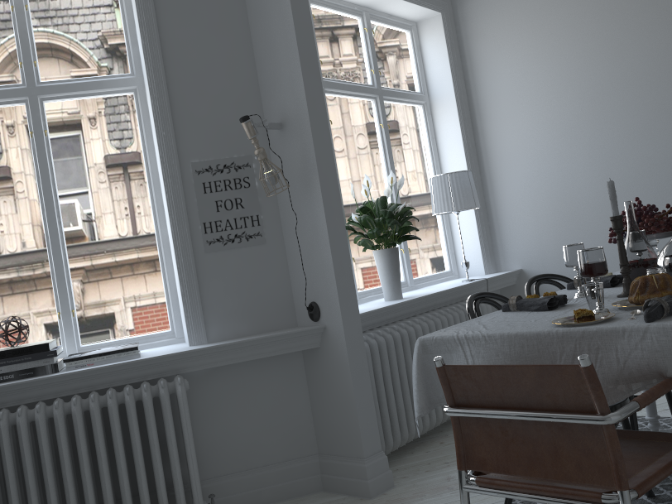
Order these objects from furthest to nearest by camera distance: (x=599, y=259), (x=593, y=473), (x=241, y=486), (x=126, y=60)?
(x=126, y=60) → (x=241, y=486) → (x=599, y=259) → (x=593, y=473)

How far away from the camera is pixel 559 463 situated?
6.22 ft

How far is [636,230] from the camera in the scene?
10.1ft

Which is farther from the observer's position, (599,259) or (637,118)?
(637,118)

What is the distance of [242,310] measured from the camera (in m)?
3.67

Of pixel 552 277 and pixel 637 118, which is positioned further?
pixel 637 118

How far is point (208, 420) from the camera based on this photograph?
3.60 meters

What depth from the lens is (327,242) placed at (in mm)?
3536

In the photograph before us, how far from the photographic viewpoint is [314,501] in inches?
141

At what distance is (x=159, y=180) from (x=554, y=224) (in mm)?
3078

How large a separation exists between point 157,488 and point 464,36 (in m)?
4.09

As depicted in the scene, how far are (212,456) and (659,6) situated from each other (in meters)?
4.29

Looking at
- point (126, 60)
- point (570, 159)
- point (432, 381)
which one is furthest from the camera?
point (570, 159)

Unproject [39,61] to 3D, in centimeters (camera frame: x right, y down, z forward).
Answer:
(-156, -100, 380)

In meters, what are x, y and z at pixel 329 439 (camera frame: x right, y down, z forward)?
(-0.03, 0.93, 3.67)

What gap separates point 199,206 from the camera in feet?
11.9

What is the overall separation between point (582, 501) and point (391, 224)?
102 inches

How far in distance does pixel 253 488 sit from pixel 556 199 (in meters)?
3.22

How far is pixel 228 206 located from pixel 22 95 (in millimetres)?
1225

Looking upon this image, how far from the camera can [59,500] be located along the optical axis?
327cm

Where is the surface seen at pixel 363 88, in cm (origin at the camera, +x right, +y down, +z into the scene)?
(19, -112, 504)

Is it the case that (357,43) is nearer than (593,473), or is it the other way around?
(593,473)

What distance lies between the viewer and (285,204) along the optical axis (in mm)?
3713
